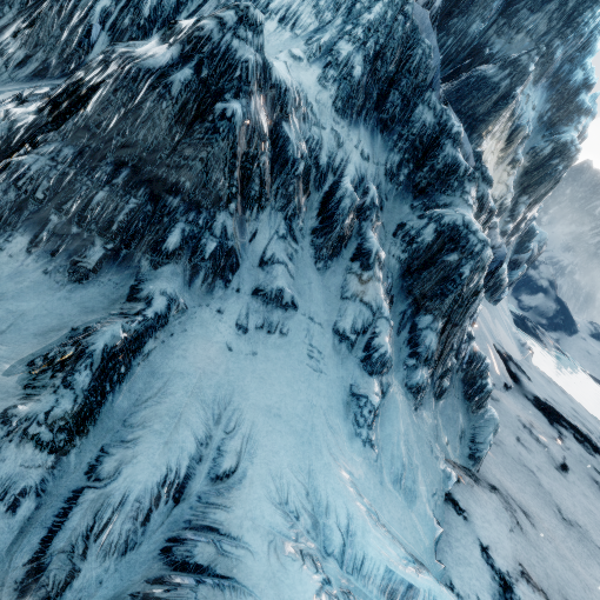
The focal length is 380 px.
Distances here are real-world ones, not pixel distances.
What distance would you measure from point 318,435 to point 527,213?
22.2 m

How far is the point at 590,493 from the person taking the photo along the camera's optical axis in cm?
939

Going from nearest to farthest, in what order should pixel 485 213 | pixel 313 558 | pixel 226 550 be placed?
pixel 226 550, pixel 313 558, pixel 485 213

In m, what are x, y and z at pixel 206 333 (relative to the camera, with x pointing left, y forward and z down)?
(0.89, 3.57, 0.33)

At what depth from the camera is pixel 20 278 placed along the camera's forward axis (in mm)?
3067

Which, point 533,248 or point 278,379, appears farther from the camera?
point 533,248

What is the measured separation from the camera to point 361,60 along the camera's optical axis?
5.64 m

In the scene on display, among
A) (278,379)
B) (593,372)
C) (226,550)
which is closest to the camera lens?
(226,550)

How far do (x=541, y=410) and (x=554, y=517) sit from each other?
5589mm

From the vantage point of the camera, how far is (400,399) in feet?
17.3

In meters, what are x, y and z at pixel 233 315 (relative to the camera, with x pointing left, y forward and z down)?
(0.67, 3.80, 0.17)

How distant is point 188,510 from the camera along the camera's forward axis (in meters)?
2.63

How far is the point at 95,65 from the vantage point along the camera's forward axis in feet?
11.3

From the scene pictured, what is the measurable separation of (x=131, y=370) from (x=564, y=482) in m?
10.5

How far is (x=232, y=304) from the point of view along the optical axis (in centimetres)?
384

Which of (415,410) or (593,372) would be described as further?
(593,372)

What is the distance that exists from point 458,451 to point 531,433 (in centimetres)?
507

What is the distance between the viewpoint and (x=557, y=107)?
20119 mm

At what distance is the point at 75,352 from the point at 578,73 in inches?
1026

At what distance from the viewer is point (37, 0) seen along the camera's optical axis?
16.6ft

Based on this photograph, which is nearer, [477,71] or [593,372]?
[477,71]

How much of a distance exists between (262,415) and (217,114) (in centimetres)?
274

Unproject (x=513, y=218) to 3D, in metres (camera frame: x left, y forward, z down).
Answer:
(-11.35, 20.34, -4.29)
